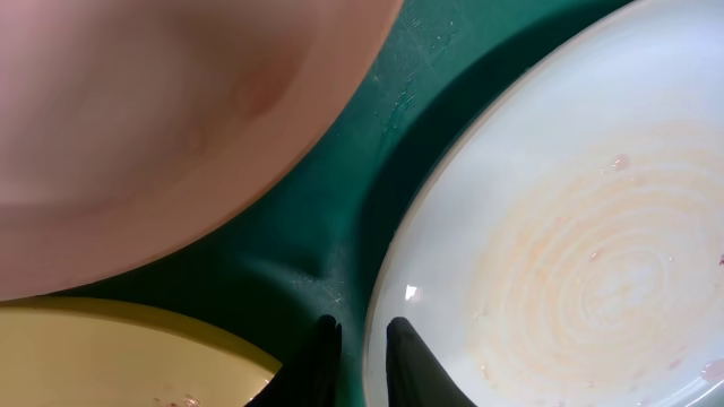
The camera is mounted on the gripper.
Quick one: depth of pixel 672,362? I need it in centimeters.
14.9 cm
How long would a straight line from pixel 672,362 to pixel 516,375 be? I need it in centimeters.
7.1 cm
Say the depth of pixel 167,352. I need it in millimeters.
99 mm
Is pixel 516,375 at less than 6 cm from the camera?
No
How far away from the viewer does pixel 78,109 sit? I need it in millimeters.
84 mm
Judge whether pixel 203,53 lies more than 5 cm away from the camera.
Yes
